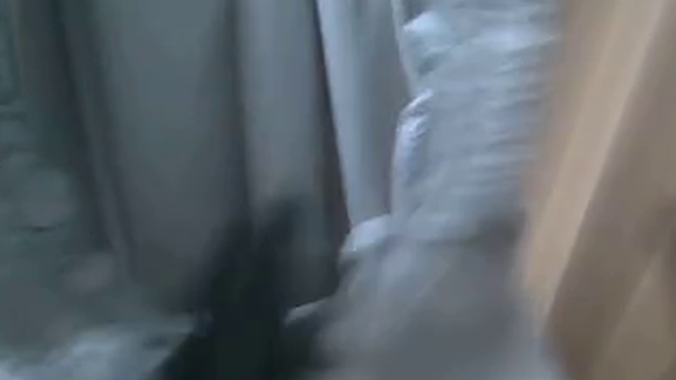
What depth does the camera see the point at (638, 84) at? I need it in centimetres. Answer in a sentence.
The camera sees the point at (638, 84) at a depth of 60.5cm.

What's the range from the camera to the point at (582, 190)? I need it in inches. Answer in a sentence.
The camera sees the point at (582, 190) at a depth of 28.3in.

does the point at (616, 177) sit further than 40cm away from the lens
Yes.

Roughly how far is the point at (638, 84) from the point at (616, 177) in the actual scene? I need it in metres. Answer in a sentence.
In the real scene, the point at (638, 84) and the point at (616, 177) are separated by 0.109m, point to point.

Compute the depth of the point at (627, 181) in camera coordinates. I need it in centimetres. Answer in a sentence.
In this image, the depth of the point at (627, 181) is roughly 66.9cm.

